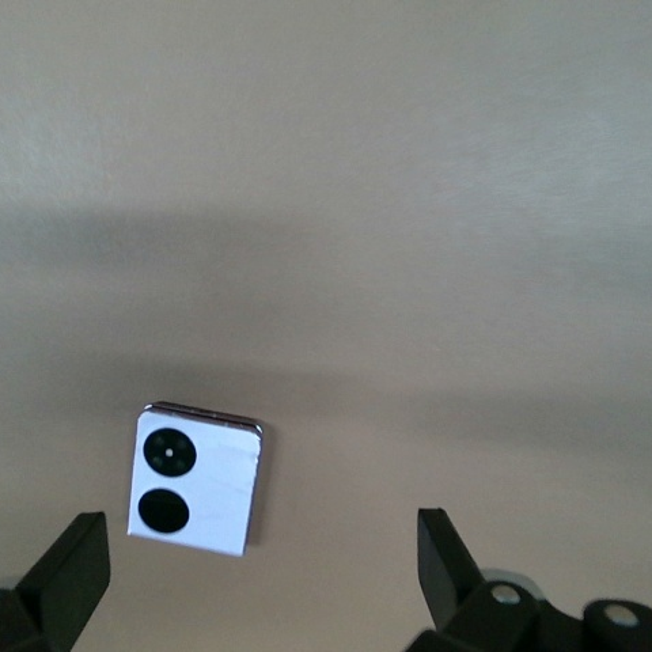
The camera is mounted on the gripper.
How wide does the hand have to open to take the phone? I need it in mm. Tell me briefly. 74 millimeters wide.
